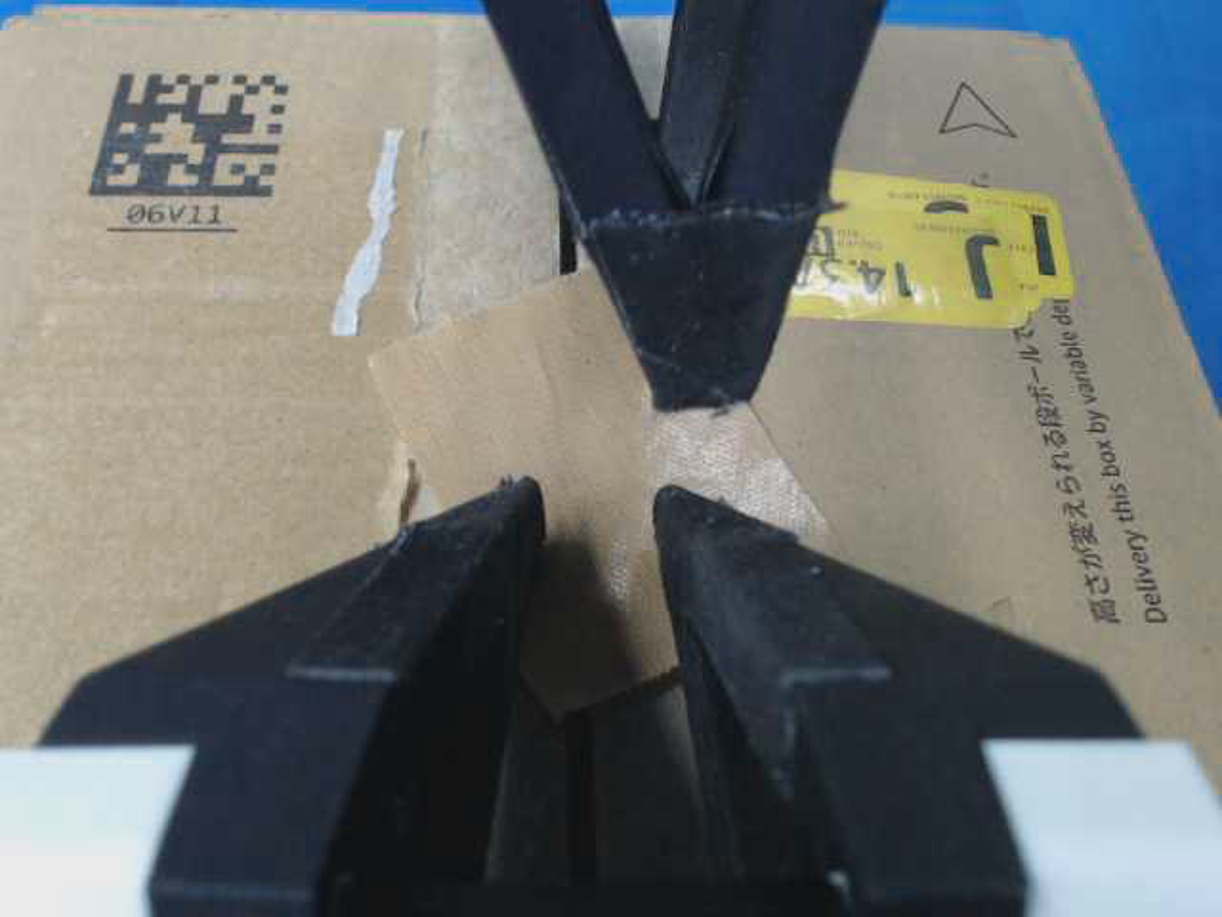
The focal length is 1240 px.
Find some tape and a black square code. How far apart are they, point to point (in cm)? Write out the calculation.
Tape: at (499, 394), depth ≈ 18.4 cm
Black square code: at (186, 134), depth ≈ 21.1 cm
Difference across the image ≈ 7.2 cm
Depth difference = 21.1 − 18.4 = 2.7 cm
Distance = √(difference across the image² + depth difference²) = √(7.2² + 2.7²) = 7.7 cm
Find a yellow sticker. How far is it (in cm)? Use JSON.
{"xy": [927, 260], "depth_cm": 20.6}
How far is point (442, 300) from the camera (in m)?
0.192
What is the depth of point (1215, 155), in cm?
38.9
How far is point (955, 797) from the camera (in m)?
0.072
